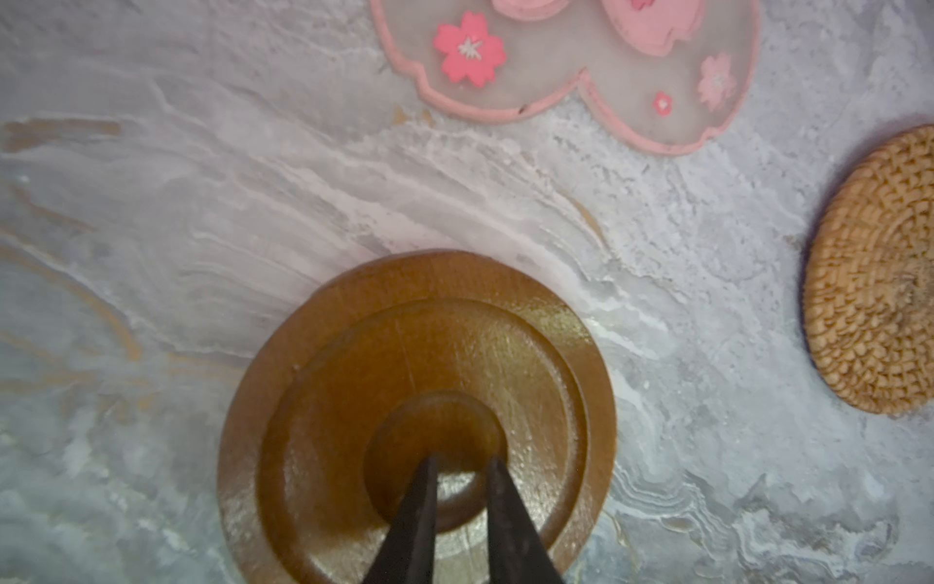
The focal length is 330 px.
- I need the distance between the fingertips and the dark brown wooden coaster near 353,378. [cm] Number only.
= 4.1
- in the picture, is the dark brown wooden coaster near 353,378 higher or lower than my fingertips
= higher
